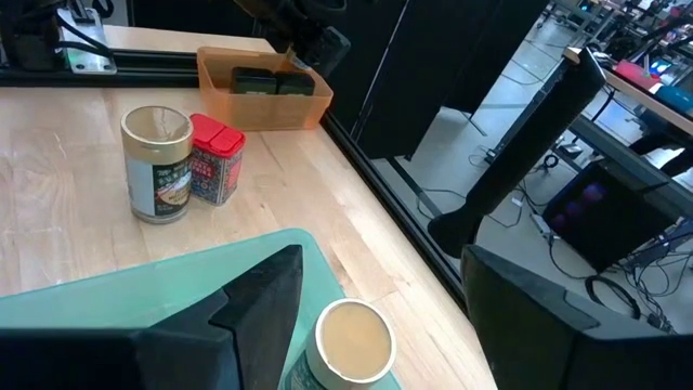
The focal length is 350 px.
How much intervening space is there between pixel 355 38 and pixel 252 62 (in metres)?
0.887

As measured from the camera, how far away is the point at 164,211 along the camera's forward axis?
1.169 feet

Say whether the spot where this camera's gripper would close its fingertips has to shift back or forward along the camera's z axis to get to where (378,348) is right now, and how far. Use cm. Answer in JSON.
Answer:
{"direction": "forward", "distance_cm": 12.8}

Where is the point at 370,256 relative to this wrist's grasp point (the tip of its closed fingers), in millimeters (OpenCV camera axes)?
(17, 56, 329)

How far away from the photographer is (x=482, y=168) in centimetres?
241.2

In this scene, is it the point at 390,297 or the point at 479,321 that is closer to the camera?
the point at 479,321

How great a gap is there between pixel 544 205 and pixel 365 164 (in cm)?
223.4

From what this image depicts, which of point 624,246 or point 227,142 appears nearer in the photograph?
point 227,142

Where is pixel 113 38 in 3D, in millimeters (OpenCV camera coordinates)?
(-379, -254, 558)

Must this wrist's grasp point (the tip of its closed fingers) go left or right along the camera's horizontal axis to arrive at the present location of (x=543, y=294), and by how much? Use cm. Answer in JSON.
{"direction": "right", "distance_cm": 2.9}

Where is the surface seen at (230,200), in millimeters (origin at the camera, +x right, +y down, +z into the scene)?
(-143, 5, 423)

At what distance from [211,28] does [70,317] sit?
1177mm

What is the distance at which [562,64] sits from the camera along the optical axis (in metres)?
2.221

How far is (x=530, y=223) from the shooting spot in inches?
84.33

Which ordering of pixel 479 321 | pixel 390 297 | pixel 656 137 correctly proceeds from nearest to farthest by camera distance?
pixel 479 321
pixel 390 297
pixel 656 137

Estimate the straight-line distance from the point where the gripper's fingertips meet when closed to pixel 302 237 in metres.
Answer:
0.239

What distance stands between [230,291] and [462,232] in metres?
1.689

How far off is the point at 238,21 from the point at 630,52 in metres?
2.573

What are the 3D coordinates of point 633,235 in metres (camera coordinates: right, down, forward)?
(1.528, 0.209, 1.863)

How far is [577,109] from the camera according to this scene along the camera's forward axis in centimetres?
123.7

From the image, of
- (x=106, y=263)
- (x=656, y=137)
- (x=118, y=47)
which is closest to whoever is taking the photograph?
(x=106, y=263)

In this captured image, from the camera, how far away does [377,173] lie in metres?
0.534

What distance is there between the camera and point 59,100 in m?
0.439

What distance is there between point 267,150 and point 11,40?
1.029 ft

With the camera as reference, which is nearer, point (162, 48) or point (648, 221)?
point (162, 48)

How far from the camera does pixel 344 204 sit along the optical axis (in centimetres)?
48.6

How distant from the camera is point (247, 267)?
1.098 feet
